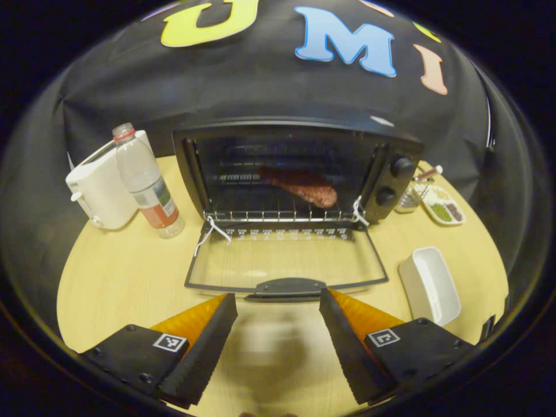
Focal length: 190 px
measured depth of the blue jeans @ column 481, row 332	No blue jeans in view.
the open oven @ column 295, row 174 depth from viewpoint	30.4 cm.
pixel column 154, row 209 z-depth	23.6 cm.
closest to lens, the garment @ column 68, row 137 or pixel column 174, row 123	Not in this picture.
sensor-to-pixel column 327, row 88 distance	42.3 cm.
